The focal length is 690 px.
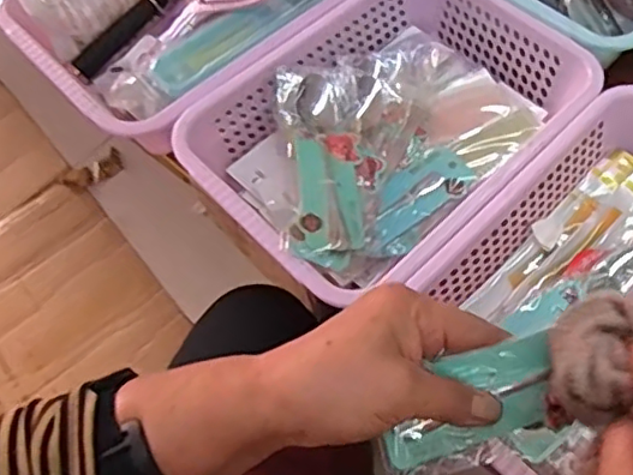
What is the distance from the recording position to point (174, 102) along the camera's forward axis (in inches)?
24.40

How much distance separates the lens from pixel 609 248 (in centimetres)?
54.5

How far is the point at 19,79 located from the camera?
52.92 inches

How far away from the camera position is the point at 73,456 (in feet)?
1.09

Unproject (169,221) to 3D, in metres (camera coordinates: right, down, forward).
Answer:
(-0.246, -0.029, 1.204)

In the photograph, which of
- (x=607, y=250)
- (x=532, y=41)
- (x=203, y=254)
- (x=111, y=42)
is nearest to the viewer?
(x=607, y=250)

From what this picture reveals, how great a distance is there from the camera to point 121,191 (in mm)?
1228

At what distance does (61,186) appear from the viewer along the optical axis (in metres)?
1.22

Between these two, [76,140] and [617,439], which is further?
[76,140]

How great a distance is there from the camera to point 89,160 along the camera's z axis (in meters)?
1.29

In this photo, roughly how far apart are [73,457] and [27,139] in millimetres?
1097

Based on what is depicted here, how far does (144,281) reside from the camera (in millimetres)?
1166

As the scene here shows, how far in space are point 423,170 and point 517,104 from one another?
0.13 meters

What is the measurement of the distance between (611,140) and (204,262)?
76.1 centimetres

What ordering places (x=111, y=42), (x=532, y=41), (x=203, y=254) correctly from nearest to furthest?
(x=532, y=41)
(x=111, y=42)
(x=203, y=254)

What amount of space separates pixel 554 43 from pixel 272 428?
477 mm

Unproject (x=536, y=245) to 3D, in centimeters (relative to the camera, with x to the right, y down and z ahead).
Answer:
(18.9, 0.7, 58.0)

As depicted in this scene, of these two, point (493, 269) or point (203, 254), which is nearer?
point (493, 269)

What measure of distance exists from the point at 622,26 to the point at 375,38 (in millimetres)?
244

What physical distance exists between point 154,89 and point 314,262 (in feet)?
0.76

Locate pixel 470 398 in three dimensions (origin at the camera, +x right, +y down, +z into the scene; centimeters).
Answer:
(7.7, 8.0, 34.3)

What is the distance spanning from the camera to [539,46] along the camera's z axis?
642 millimetres

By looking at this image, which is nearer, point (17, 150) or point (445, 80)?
point (445, 80)
